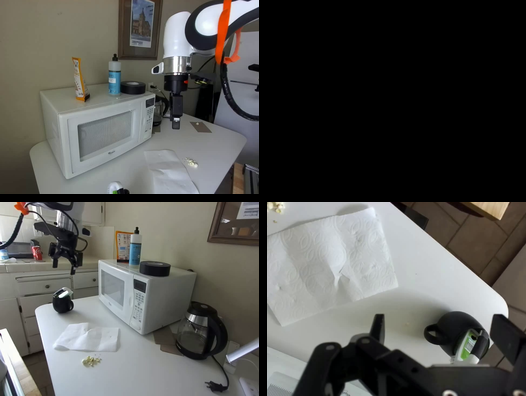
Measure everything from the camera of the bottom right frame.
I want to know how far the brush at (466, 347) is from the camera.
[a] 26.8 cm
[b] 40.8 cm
[b]
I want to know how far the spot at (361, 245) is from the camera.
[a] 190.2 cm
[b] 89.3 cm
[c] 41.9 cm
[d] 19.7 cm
[c]
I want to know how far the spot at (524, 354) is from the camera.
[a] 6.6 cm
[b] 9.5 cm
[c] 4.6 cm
[b]
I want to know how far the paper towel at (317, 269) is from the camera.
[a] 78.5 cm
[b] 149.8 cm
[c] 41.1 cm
[c]
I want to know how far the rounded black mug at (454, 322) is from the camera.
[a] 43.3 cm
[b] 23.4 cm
[a]
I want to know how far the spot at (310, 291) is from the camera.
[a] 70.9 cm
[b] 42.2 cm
[b]
